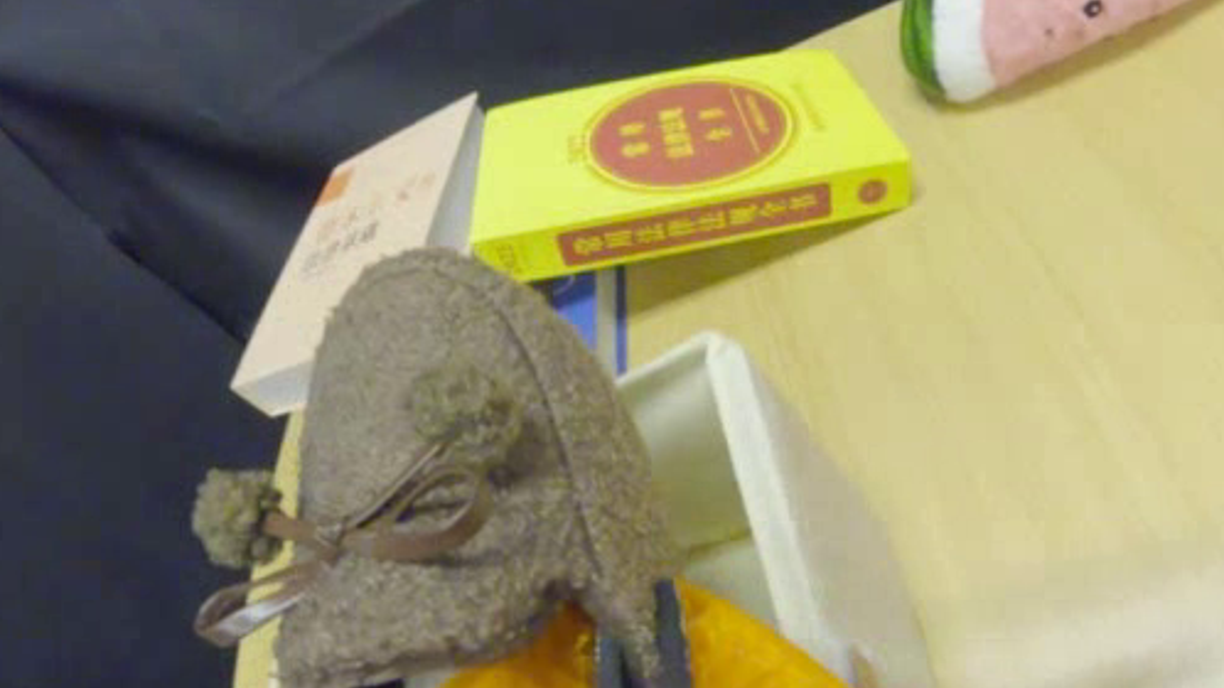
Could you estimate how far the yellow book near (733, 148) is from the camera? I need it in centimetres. 48.4 cm.
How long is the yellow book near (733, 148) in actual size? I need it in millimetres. 262 mm.
